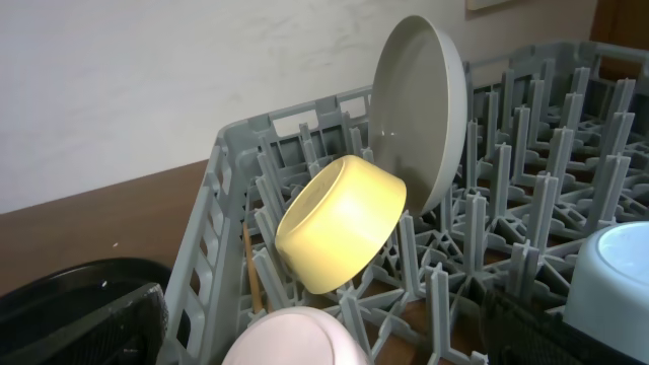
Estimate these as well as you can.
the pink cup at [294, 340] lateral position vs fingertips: Left by 11 millimeters.
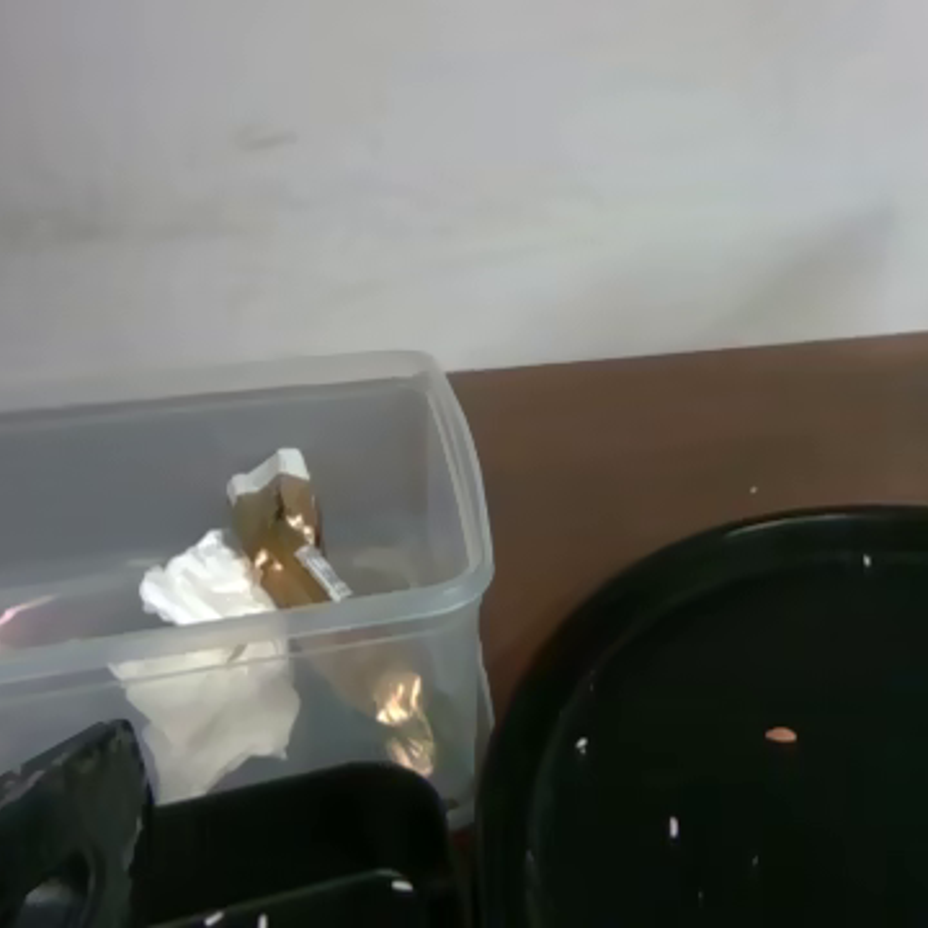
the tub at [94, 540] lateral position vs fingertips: Left by 217 millimeters.
